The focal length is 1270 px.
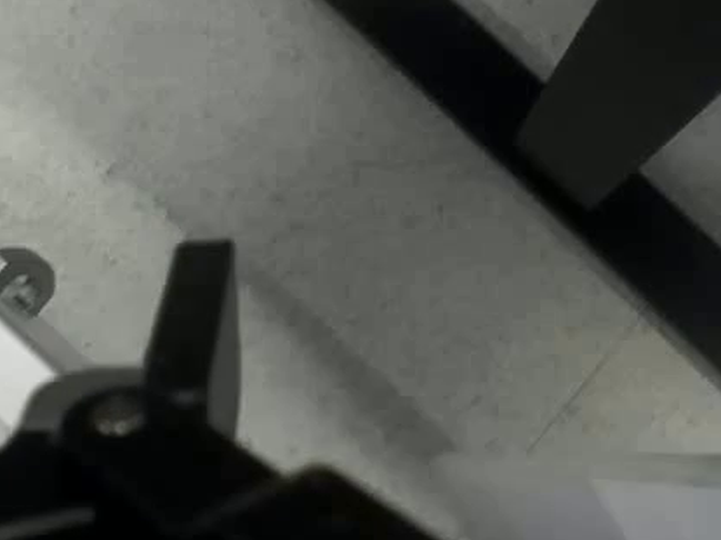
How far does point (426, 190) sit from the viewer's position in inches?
40.57

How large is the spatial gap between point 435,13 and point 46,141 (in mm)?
334

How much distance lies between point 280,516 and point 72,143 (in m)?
0.968

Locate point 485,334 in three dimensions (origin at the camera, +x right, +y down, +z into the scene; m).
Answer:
(0.099, 0.050, 1.015)

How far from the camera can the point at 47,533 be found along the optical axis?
11.2 centimetres

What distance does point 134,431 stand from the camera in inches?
4.48

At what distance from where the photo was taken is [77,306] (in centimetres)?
101.2

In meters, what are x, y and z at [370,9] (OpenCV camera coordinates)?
(0.009, -0.215, 1.035)

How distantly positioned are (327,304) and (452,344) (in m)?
0.103

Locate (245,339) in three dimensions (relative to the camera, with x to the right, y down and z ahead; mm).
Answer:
(-90, 53, 1010)

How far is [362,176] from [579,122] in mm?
246

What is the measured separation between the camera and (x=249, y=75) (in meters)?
1.039

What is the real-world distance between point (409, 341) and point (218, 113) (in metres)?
0.241

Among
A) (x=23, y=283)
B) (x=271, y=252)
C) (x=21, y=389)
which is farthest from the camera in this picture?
(x=271, y=252)

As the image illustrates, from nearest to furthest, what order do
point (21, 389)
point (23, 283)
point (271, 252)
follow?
1. point (21, 389)
2. point (23, 283)
3. point (271, 252)

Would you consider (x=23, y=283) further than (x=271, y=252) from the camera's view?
No

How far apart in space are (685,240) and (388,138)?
0.250 metres

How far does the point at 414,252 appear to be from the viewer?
1.023 m

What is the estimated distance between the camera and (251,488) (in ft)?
0.334

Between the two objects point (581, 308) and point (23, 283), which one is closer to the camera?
point (23, 283)

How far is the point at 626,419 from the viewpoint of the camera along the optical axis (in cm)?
100.8

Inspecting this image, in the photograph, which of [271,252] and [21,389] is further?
[271,252]

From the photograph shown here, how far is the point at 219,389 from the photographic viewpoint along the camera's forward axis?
130 mm
